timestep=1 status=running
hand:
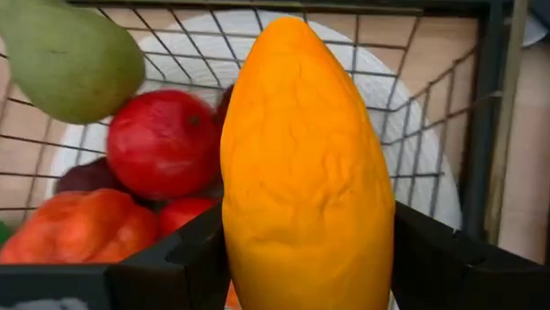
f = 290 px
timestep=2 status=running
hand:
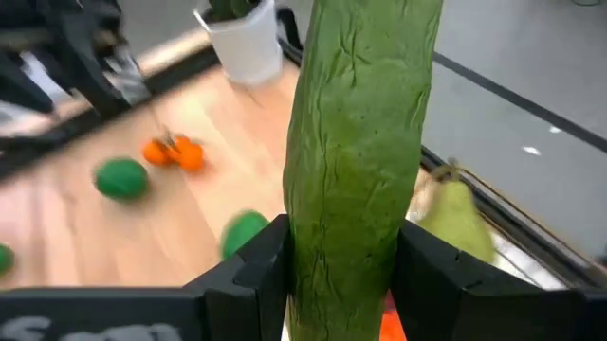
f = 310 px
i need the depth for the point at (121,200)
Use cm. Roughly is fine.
51
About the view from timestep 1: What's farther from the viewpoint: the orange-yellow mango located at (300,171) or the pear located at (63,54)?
pear
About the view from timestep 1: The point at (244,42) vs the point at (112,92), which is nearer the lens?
point at (112,92)
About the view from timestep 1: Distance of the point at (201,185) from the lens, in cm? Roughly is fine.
19
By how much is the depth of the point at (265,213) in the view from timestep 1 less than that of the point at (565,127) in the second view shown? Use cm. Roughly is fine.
135
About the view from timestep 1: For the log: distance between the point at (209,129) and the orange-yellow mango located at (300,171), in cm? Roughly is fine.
12
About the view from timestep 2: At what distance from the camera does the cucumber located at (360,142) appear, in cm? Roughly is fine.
8
